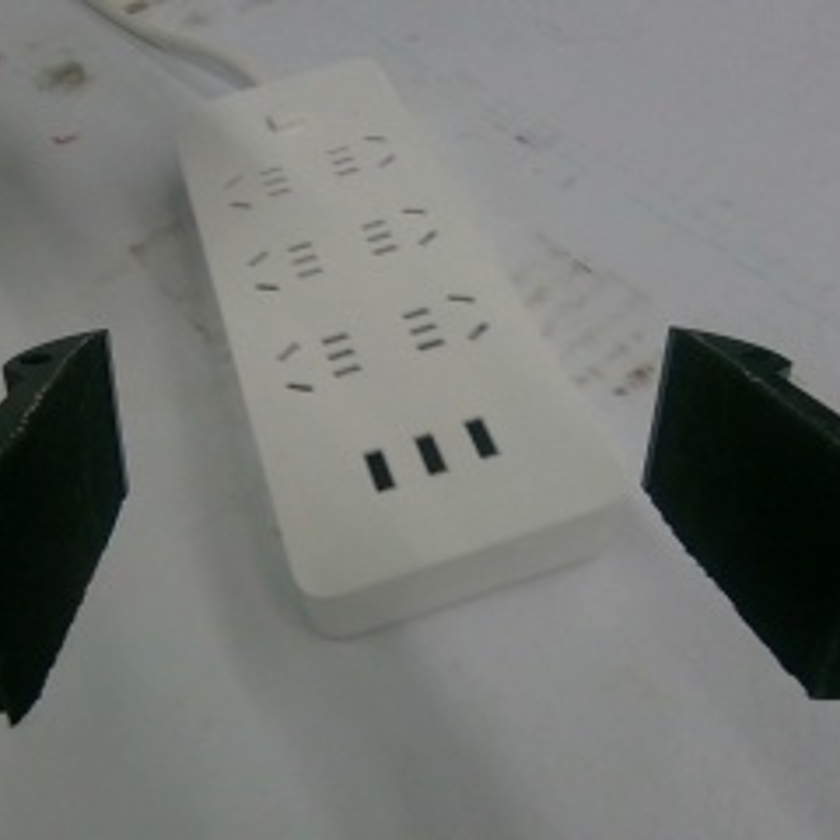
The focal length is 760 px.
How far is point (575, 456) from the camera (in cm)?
19.2
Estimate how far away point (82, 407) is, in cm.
10.0
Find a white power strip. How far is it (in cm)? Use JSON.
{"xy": [446, 488], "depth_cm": 19.3}
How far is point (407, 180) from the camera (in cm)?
26.0
